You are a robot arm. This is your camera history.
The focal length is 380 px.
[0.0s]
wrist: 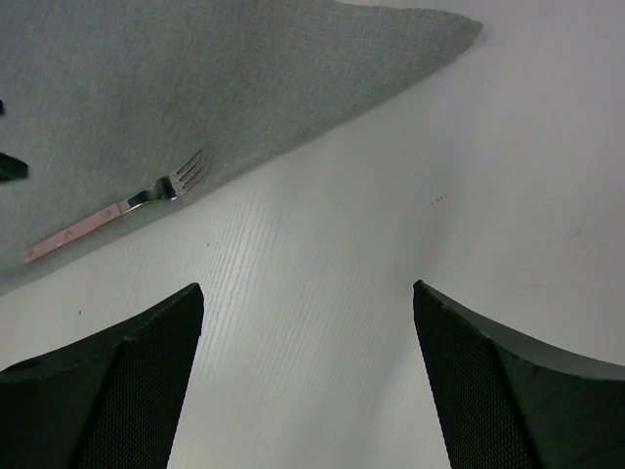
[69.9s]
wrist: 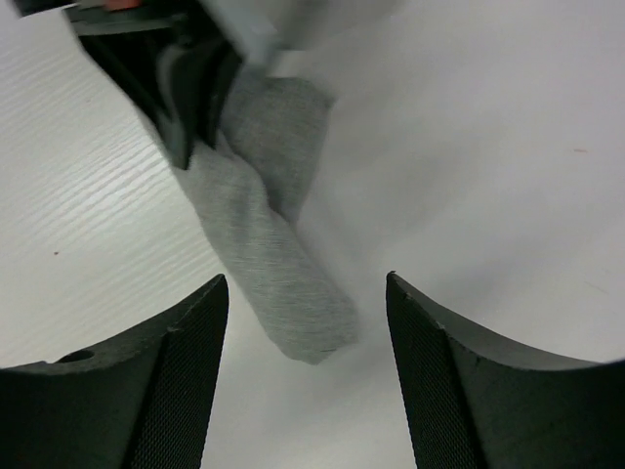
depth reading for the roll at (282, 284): 22.7 centimeters
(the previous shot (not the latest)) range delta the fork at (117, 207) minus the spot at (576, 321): 6.1 centimeters
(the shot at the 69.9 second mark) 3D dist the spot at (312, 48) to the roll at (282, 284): 15.1 centimeters
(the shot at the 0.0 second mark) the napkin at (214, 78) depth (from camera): 33.7 centimeters
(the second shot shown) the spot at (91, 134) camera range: 23.1 centimeters
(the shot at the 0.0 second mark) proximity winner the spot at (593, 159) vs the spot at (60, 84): the spot at (593, 159)
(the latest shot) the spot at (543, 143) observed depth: 25.6 centimeters
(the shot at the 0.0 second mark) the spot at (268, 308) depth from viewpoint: 32.9 centimeters
